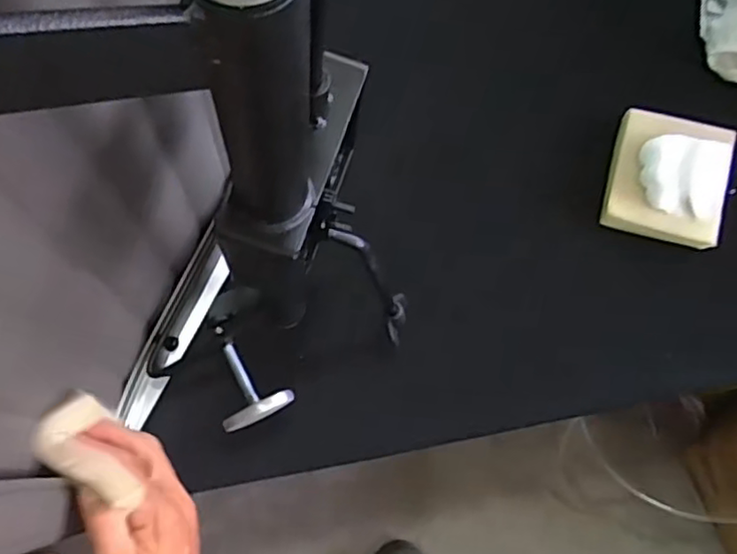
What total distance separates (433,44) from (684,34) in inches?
10.92

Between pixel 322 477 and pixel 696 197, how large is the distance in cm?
90.0

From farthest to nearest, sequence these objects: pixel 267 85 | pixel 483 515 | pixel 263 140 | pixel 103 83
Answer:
pixel 483 515, pixel 263 140, pixel 267 85, pixel 103 83

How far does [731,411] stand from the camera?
117.9 centimetres

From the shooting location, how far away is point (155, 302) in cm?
53.2

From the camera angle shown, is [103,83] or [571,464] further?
[571,464]

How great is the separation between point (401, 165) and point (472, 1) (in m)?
0.209

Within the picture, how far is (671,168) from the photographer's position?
0.648m

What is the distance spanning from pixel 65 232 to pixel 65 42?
0.677 feet

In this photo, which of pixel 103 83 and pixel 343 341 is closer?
pixel 103 83

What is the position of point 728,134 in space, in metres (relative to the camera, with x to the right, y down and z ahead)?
(0.338, -0.131, 0.677)

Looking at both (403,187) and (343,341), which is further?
(403,187)

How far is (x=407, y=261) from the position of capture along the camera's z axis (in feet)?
2.700

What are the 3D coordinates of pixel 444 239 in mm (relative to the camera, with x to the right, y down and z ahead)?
(90, -43, 836)

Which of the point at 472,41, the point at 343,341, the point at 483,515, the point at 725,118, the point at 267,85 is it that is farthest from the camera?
the point at 483,515

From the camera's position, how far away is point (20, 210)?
0.295 meters

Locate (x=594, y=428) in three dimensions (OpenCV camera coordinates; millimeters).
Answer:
(476, 332, 1416)

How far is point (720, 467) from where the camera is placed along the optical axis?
1200mm

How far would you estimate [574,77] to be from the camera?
0.811 meters

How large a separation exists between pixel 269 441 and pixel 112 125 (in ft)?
1.124

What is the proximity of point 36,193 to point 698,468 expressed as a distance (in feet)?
4.228

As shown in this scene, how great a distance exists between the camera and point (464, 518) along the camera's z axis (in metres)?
1.253

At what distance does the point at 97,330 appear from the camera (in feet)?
1.414
